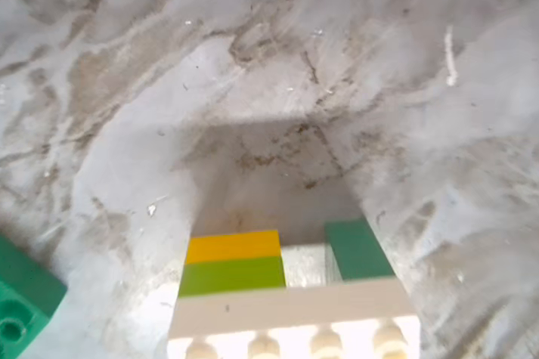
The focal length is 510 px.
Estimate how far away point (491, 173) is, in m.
0.177
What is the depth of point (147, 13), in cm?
15.7
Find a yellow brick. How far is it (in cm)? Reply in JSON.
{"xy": [244, 246], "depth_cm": 16.6}
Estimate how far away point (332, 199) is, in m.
0.178
